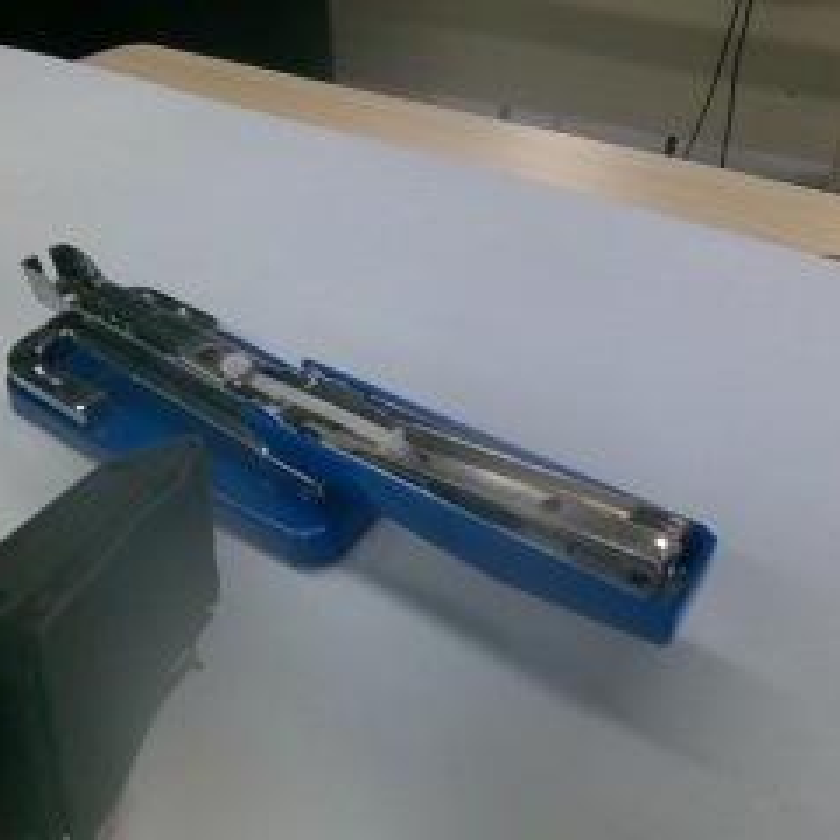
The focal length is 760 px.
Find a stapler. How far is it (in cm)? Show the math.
Location: (351, 456)
Opposite edges: (298, 564), (376, 388)
Size in the image = √((376 - 298)² + (564 - 388)²) = 193 px
Actual size ≈ 4.7 cm
Distance = focal length · actual size / size in the image = 760 · 4.7 / 193 = 18.5 cm
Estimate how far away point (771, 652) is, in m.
0.170
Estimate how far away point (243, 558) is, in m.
0.193
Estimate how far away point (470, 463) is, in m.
0.167
